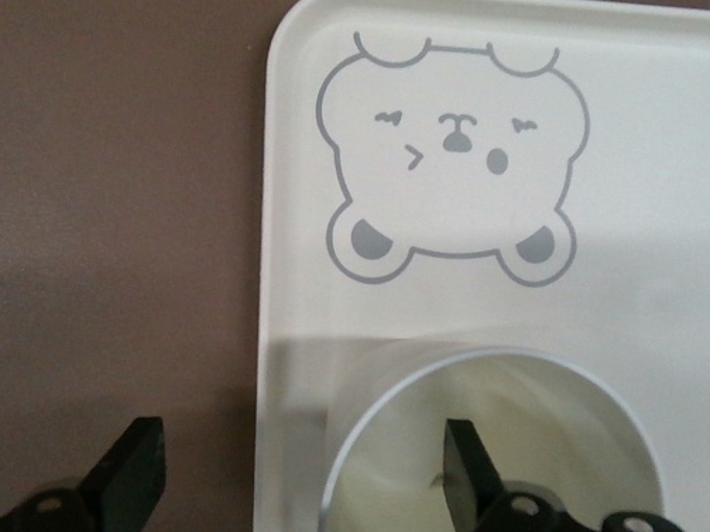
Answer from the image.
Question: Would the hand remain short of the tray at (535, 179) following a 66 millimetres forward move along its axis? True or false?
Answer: False.

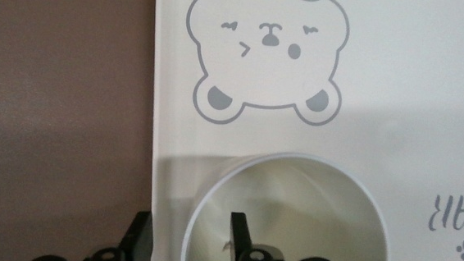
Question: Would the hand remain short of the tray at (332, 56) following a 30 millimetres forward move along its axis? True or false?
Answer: True.

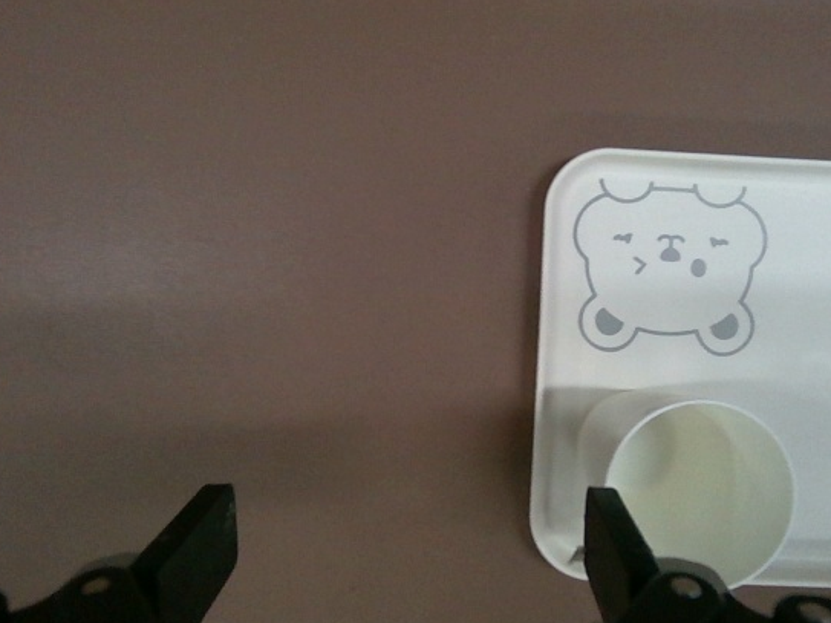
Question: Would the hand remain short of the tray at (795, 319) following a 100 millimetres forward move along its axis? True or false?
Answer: True.

